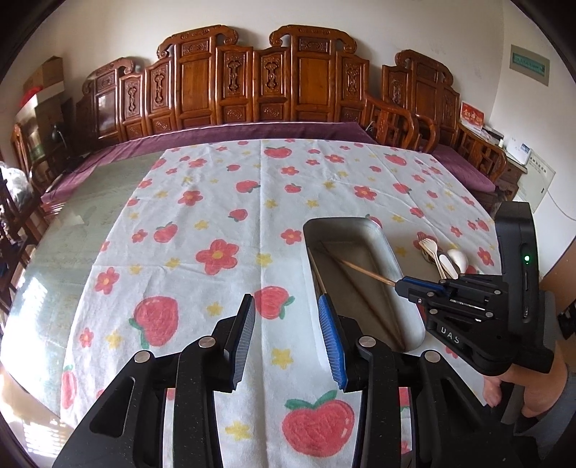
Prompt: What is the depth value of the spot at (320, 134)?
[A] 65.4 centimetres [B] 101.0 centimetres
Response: B

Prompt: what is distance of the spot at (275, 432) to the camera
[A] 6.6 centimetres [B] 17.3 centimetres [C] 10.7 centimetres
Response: B

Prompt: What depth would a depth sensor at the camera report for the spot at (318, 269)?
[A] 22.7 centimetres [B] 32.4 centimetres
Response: B

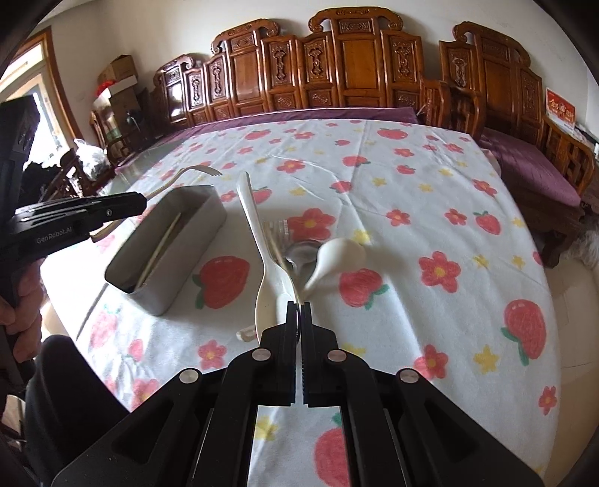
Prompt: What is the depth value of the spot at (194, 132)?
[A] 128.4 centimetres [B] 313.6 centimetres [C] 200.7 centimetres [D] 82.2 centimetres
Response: A

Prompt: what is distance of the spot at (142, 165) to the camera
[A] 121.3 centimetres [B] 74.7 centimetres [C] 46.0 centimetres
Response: B

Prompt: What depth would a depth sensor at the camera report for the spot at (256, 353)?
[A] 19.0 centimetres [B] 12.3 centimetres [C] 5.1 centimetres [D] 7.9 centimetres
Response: D

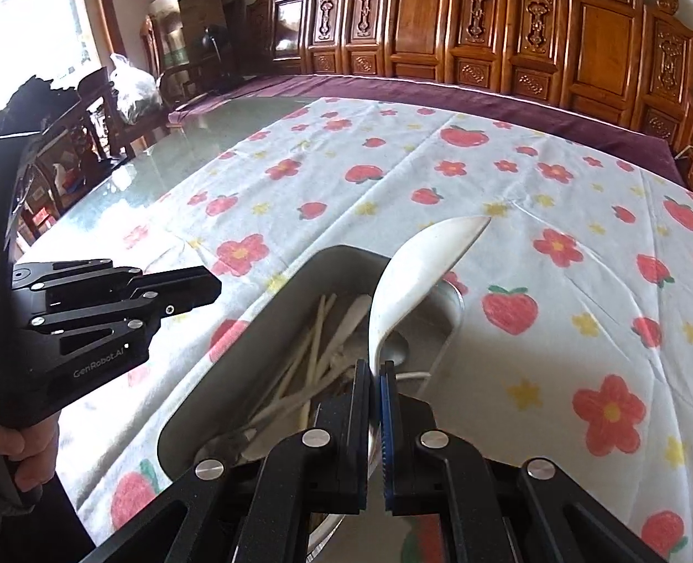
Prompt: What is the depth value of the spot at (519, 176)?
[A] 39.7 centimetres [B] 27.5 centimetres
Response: A

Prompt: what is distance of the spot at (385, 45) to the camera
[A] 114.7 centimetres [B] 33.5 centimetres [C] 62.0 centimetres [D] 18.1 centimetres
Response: A

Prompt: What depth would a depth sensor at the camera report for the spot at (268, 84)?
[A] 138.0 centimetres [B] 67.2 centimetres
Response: A

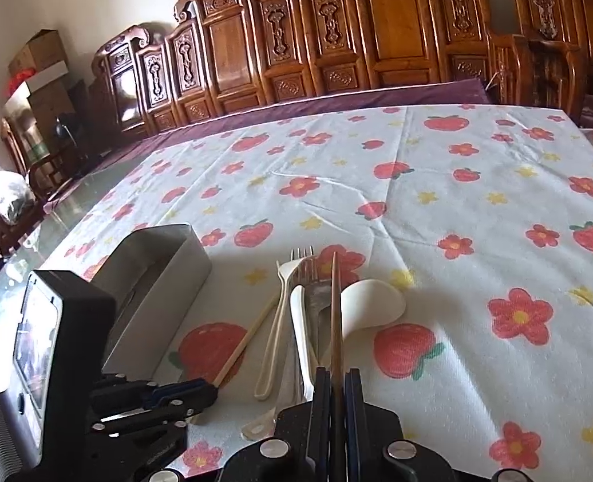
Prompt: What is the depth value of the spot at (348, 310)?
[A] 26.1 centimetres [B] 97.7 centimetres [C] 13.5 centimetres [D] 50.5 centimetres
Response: A

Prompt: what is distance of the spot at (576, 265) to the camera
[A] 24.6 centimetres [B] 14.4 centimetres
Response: A

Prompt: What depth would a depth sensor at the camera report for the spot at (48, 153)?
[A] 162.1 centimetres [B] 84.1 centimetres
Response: A

